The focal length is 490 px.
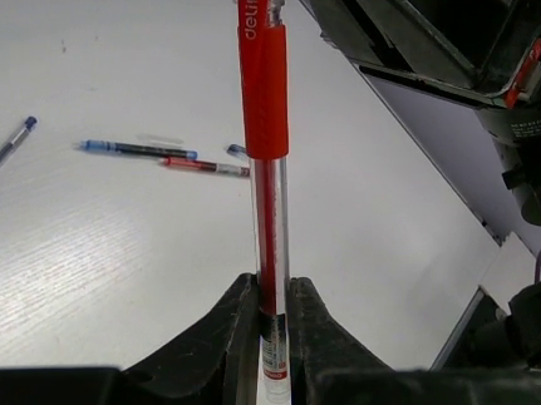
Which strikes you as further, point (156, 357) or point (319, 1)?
point (319, 1)

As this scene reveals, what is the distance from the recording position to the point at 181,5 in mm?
646

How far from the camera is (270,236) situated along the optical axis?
0.122 metres

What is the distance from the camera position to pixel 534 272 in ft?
2.562

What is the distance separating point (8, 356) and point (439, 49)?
337mm

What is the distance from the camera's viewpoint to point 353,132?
2.331 ft

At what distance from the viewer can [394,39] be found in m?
0.129

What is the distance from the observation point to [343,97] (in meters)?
0.749

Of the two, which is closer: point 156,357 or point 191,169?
point 156,357

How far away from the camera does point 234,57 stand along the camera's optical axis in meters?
0.650

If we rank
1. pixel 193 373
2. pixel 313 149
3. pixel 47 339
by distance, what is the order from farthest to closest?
pixel 313 149, pixel 47 339, pixel 193 373

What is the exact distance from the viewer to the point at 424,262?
64.3cm

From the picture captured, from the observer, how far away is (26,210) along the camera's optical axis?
39.7 centimetres

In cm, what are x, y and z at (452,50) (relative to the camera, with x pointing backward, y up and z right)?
(-12.6, 3.9, 4.7)

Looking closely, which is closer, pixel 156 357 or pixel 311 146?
pixel 156 357

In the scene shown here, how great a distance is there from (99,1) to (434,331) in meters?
0.546

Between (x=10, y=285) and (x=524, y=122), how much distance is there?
1.140 ft

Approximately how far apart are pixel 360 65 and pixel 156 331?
0.995 ft

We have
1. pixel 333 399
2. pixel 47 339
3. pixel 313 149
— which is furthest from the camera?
pixel 313 149

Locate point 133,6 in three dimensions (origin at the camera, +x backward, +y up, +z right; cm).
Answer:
(-59.4, 22.8, -15.9)

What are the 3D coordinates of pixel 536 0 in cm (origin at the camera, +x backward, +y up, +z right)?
(-13.4, 5.6, 7.4)

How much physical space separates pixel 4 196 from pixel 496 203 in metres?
0.721

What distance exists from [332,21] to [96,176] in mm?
353
